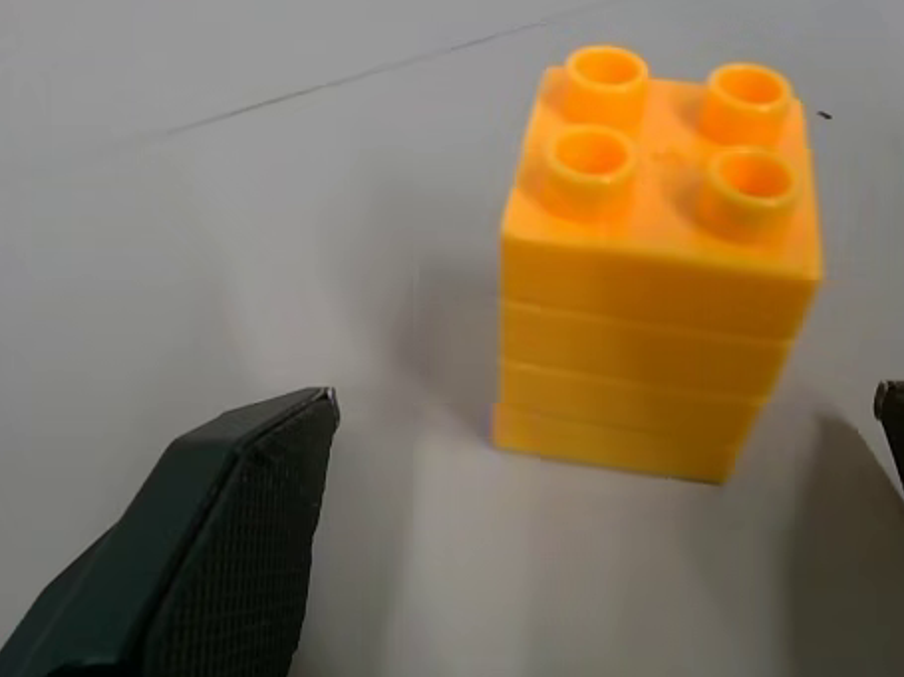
Does the cube have a width larger than 1 centimeter? Return a boolean.
True
Give me the longest visible dimension of the cube. Tell me briefly.
It comes to about 4.8 centimeters.
From where this photo was taken, how far away is the cube? Tell me briefly.
It's 7.8 centimeters away.
